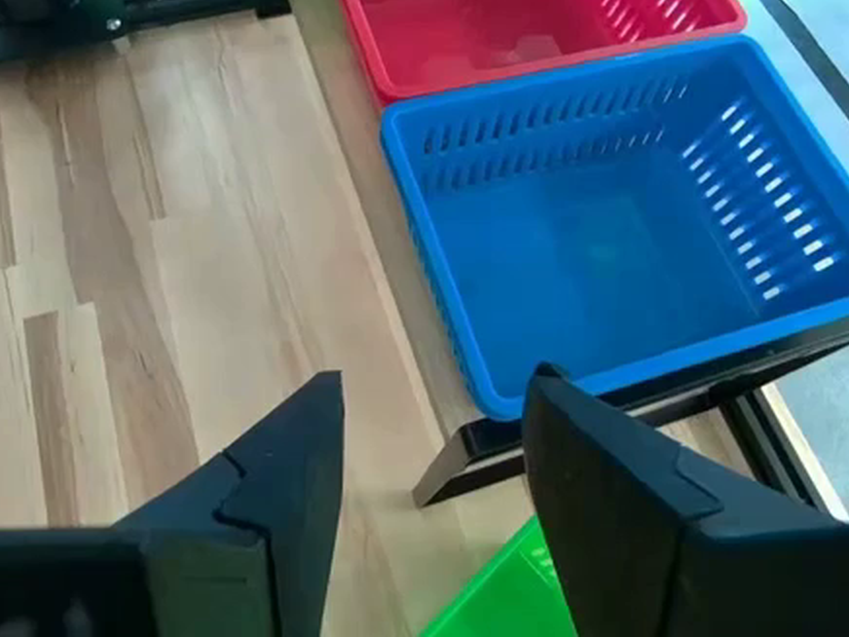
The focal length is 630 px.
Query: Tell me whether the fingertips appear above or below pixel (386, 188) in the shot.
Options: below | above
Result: below
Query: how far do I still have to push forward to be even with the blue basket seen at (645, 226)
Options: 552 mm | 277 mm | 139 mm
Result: 277 mm
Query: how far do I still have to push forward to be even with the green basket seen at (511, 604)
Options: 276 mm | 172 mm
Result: 172 mm
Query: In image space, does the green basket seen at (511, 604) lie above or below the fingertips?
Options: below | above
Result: below
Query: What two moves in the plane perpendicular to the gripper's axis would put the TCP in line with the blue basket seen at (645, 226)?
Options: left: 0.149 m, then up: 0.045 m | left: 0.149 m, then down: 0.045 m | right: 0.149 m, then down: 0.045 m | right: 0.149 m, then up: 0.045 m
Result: right: 0.149 m, then down: 0.045 m
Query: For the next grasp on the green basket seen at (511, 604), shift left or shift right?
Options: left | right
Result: right
